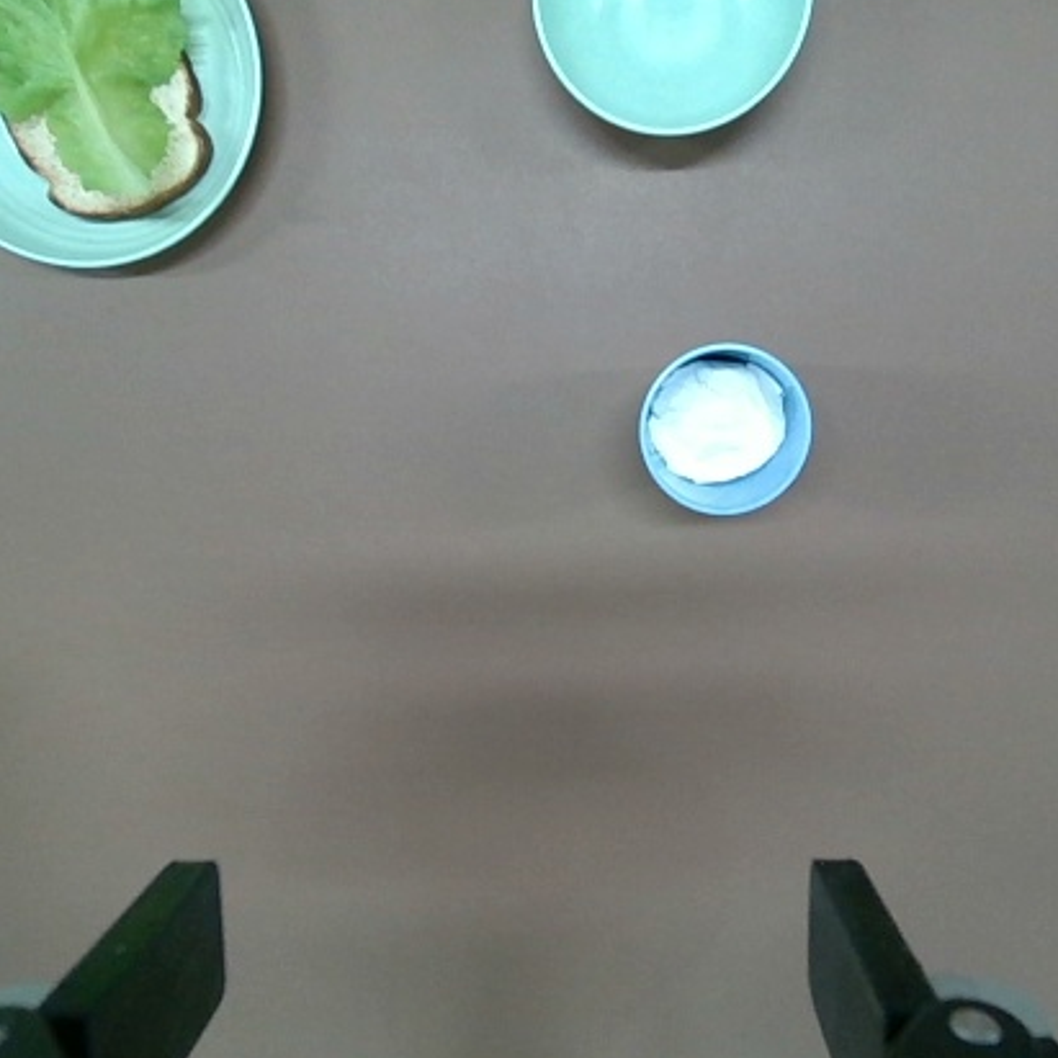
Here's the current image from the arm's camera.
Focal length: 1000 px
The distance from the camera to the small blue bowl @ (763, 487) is 53.8 centimeters.
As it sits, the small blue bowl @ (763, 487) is 3.7 centimeters tall.
